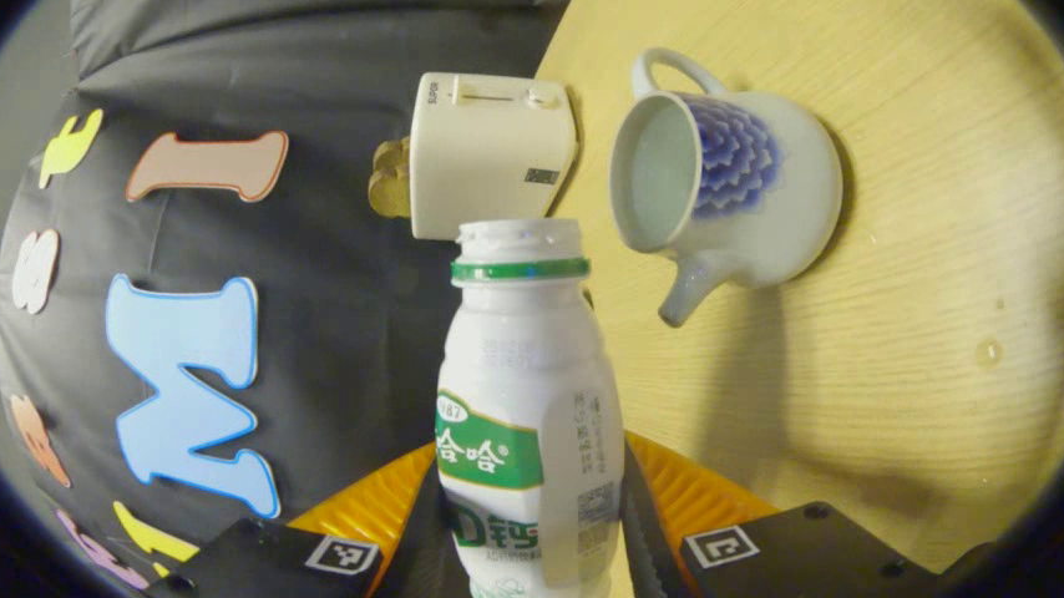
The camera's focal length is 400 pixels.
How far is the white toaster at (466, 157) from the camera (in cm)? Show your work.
Actual size ≈ 16.4 cm
Edges: (409, 155), (574, 162)
Size in pixels = √((574 - 409)² + (162 - 155)²) = 165 px
Distance = focal length · actual size / size in pixels = 400 · 16.4 / 165 = 39.8 cm
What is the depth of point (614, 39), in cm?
32.1
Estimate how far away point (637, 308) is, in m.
0.302
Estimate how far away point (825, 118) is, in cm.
12.7
